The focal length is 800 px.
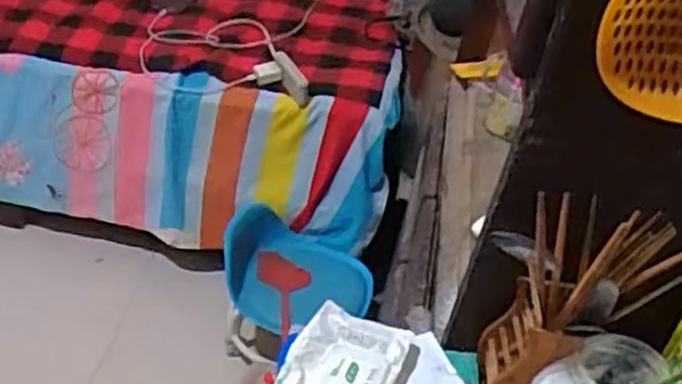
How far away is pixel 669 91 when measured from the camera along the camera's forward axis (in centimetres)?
59.3

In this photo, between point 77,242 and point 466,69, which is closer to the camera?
point 466,69

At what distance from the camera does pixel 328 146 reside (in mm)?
1719

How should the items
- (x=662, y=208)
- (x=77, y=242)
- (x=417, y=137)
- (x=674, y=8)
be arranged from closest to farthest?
1. (x=674, y=8)
2. (x=662, y=208)
3. (x=417, y=137)
4. (x=77, y=242)

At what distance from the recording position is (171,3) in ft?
5.90

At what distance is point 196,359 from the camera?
1.66m

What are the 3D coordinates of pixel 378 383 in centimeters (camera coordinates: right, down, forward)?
(3.3, 17.5, 72.5)

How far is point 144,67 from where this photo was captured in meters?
1.60

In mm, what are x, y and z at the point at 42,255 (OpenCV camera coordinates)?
(-703, 148, 1805)

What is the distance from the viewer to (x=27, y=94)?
163.6 cm

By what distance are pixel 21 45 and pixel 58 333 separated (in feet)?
2.04

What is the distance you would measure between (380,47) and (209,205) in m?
0.54

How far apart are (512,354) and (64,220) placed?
1.34m

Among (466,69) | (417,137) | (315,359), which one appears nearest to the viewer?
(315,359)

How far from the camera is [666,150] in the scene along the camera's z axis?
24.45 inches

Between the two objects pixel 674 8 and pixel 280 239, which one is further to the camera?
pixel 280 239

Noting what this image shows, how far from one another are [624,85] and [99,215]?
4.613ft

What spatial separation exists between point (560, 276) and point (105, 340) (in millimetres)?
1203

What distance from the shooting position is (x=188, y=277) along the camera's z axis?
1830 millimetres

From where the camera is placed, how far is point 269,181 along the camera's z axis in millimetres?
1722

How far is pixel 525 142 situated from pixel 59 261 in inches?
55.35

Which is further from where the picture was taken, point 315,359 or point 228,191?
point 228,191

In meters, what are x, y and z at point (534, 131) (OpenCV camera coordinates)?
(0.153, -0.047, 0.665)
